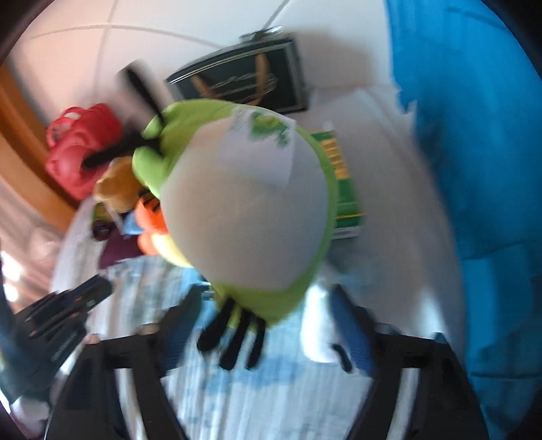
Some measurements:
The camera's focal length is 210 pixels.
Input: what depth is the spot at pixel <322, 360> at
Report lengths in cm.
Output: 18.4 centimeters.
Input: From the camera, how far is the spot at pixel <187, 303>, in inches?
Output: 3.6 inches.
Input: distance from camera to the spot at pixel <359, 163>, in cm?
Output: 30.0 centimeters.
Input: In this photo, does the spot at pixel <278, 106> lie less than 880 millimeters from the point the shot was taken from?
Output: Yes.
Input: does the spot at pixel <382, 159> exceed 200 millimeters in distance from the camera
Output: Yes.
